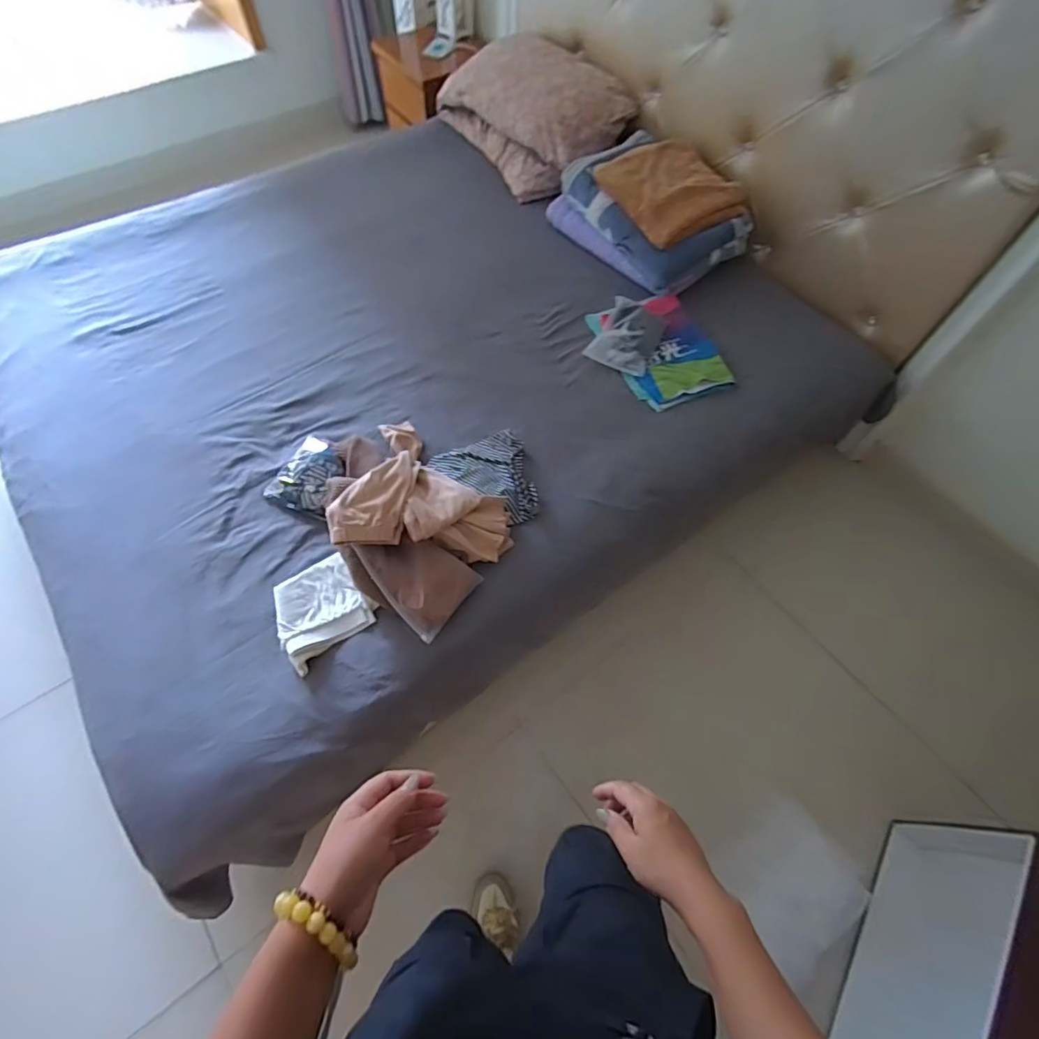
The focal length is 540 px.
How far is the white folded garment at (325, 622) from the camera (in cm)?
109.2
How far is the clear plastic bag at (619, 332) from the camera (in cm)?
148.7
